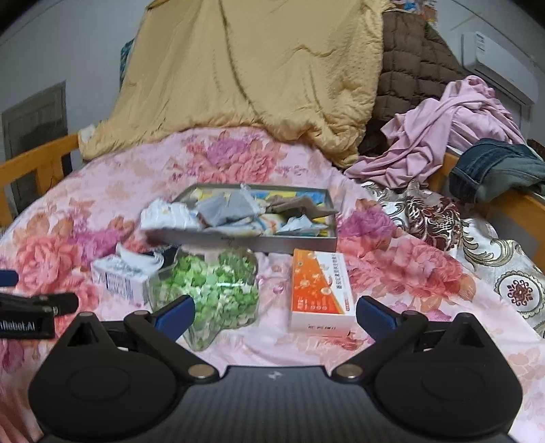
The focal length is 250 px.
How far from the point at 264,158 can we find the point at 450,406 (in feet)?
2.586

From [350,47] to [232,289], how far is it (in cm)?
90.3

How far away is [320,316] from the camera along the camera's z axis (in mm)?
280

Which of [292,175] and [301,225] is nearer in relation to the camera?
[301,225]

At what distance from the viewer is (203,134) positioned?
2.599 feet

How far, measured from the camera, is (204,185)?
654mm

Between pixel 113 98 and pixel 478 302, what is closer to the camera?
pixel 478 302

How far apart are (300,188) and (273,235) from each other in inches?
10.10

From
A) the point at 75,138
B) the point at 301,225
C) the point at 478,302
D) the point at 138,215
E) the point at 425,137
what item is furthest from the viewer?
the point at 75,138

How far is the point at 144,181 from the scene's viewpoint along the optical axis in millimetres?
612

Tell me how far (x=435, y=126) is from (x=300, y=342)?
60.7cm

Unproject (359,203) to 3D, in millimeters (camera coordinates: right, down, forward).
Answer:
(188, -74, 541)

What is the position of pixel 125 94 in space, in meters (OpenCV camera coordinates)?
(-0.728, -0.687, 0.922)

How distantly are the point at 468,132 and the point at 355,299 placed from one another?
529 millimetres

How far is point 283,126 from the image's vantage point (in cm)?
75.3

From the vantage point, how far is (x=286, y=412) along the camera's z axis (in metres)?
0.043

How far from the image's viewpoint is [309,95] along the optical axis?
88.9cm

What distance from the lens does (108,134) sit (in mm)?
749

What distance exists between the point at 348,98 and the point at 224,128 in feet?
1.462

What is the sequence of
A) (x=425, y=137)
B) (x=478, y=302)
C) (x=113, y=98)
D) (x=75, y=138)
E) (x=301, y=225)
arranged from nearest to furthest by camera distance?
1. (x=478, y=302)
2. (x=301, y=225)
3. (x=425, y=137)
4. (x=75, y=138)
5. (x=113, y=98)

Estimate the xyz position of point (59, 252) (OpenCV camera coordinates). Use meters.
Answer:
(-0.368, 0.027, 0.311)

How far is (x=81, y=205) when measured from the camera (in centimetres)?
41.5
